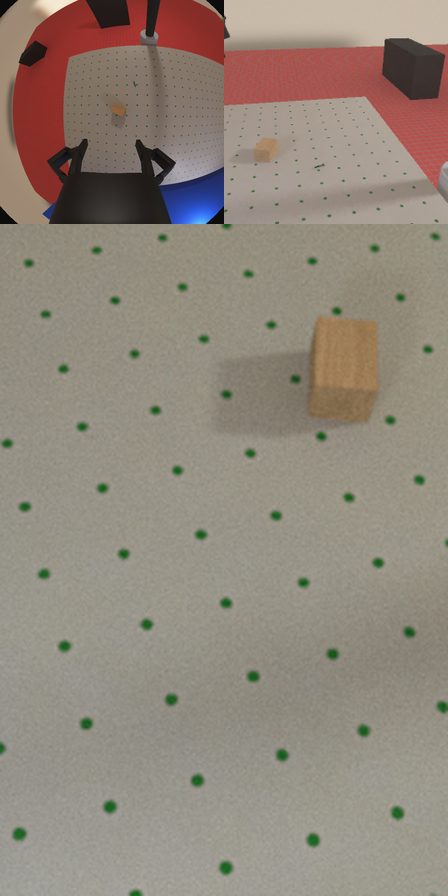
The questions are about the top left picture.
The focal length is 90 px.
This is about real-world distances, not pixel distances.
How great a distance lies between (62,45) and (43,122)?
1.694m

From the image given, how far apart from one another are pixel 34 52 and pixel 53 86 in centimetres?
116.3

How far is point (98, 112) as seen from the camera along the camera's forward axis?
1.237 ft

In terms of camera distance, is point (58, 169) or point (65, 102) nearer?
point (58, 169)

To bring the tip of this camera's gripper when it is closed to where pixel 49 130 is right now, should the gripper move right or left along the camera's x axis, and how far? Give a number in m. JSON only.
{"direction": "left", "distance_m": 1.239}

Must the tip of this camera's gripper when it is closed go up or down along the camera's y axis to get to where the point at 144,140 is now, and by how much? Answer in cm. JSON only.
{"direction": "down", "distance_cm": 7.0}

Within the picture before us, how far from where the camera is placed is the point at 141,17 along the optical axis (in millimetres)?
991

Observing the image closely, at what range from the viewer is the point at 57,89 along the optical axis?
1.387 meters

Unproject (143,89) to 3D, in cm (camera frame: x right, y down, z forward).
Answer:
(12.4, -8.6, 33.2)

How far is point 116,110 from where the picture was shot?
330 mm

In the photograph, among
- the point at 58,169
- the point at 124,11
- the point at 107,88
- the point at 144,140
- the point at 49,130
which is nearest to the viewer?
the point at 58,169

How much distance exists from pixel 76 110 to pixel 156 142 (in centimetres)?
37.6

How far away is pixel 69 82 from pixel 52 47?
219.3 centimetres

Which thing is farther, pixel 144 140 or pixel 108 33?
pixel 108 33

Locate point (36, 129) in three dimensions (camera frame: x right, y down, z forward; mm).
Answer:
(-1797, 422, 1601)

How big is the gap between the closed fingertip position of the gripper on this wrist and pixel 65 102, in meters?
0.388

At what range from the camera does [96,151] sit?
1.260ft

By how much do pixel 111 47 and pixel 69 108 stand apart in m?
0.361

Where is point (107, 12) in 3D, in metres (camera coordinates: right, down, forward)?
(-0.076, -1.525, 0.779)

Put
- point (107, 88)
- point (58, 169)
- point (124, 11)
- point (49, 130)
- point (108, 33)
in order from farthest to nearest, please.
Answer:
1. point (49, 130)
2. point (108, 33)
3. point (124, 11)
4. point (107, 88)
5. point (58, 169)

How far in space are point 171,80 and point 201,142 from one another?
1.069 feet

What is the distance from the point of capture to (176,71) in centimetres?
29.4

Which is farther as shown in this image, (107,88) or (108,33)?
(108,33)

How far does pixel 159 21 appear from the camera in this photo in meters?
0.915

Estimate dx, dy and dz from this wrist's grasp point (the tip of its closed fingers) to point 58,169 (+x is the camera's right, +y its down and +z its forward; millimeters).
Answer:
(-50, 10, -60)

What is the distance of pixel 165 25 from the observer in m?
0.901

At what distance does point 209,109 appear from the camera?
0.825 ft
